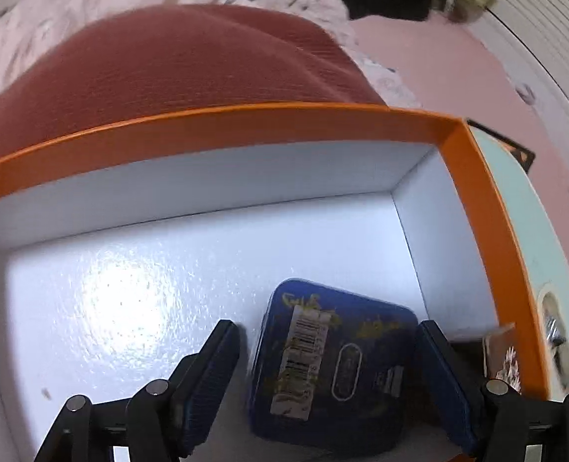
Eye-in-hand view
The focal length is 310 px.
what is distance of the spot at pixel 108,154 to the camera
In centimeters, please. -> 9.4 cm
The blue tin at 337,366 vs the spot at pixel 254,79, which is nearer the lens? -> The blue tin at 337,366
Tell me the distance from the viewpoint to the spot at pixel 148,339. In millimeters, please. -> 121 mm
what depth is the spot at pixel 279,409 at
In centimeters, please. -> 10.6 cm
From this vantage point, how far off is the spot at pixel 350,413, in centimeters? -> 10.8 cm
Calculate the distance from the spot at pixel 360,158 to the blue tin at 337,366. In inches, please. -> 3.5 in
